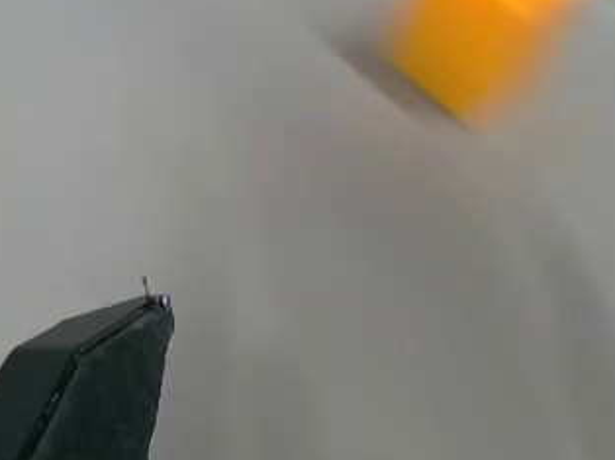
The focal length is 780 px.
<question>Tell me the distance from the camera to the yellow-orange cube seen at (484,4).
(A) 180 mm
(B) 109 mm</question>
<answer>A</answer>
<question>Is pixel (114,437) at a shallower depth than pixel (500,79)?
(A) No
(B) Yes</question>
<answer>B</answer>
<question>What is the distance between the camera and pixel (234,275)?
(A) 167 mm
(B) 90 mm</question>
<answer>A</answer>
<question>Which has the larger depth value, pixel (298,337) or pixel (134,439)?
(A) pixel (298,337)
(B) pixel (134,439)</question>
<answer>A</answer>
